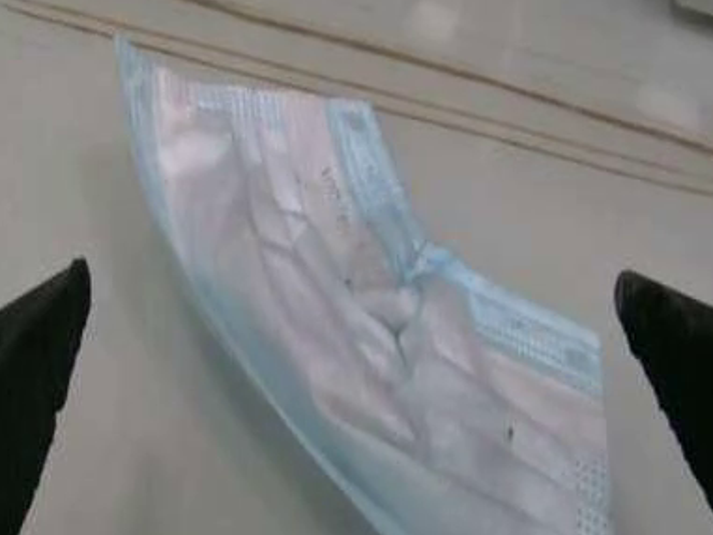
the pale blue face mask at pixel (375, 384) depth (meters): 0.15
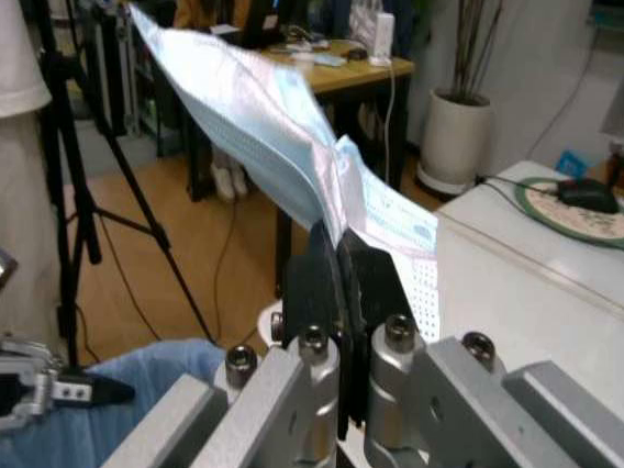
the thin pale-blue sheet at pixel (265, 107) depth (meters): 0.13
